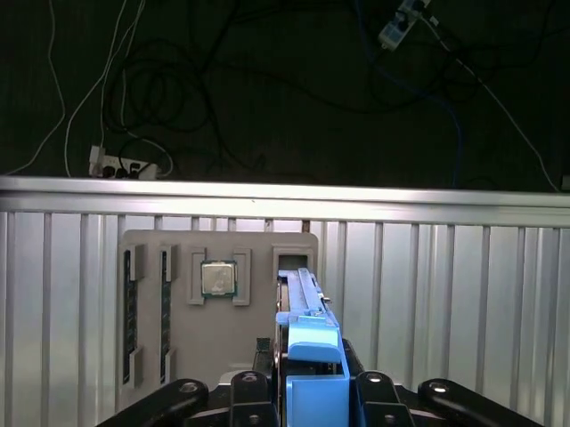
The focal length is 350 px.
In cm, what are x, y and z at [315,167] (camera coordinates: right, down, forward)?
(10.5, -17.3, 120.7)

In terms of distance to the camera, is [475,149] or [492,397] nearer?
[492,397]

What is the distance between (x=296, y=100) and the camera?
3.939 ft

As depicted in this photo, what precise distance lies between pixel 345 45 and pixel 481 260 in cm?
103.0

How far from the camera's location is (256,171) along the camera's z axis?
1205 millimetres

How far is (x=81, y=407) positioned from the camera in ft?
1.252

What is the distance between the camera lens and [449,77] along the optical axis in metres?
1.206

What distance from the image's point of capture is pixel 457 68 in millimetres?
1204

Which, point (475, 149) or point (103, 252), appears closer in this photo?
point (103, 252)

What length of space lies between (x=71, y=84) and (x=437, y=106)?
126.8 cm

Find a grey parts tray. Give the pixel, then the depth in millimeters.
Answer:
(218, 356), 375 millimeters

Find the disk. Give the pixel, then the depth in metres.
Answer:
[308,333], 0.132 metres

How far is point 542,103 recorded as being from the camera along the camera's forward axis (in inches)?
47.99

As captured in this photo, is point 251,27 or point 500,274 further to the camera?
point 251,27

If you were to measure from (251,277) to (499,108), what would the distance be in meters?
1.233

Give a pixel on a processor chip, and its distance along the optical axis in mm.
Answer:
[218, 279], 360 mm

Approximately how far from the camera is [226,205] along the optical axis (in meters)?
0.380

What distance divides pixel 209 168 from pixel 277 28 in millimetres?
528

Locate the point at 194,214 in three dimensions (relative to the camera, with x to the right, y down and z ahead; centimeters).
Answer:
(-9.7, -0.4, 37.9)

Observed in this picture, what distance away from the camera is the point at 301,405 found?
11.6cm

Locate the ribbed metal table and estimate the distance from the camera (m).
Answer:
[445,294], 0.385 m
